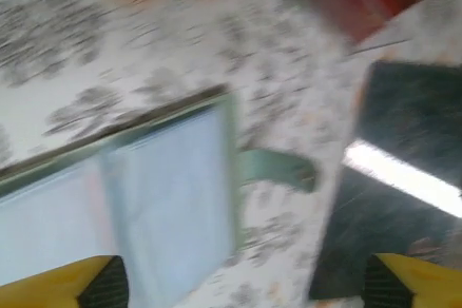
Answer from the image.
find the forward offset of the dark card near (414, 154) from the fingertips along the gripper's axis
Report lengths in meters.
About 0.037 meters.

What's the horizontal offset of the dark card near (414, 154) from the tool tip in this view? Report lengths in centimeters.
Right 5.1 centimeters.

